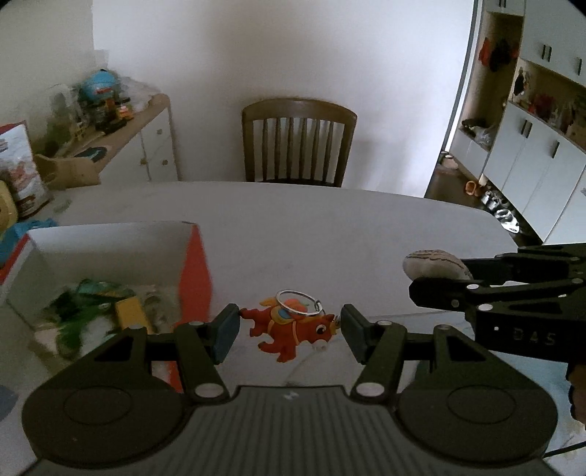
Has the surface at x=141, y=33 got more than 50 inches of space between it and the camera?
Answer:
no
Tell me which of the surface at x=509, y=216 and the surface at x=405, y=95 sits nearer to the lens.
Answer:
surface at x=405, y=95
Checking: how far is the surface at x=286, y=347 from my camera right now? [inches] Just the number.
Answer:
5.7
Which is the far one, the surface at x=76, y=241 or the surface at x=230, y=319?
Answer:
surface at x=76, y=241
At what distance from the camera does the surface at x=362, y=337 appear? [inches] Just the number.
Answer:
4.2
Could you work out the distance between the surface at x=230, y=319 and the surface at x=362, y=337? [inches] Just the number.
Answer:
2.4
